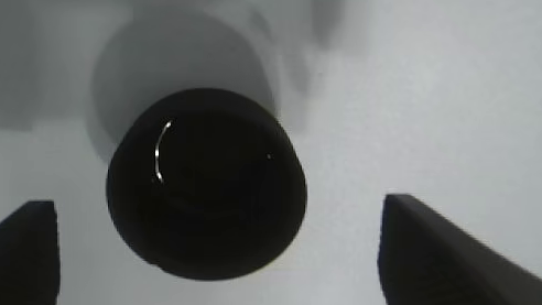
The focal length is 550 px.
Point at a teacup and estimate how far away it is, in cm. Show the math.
Position in the image: (206, 180)
Opposite edges: (117, 231), (290, 144)
Apparent size = √((290 - 117)² + (231 - 144)²) = 194 px
Real size ≈ 5.6 cm
Depth = focal length × real size / apparent size = 550 × 5.6 / 194 = 15.9 cm
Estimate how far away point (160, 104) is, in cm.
16.8
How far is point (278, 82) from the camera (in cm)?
16.6
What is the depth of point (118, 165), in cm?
15.6
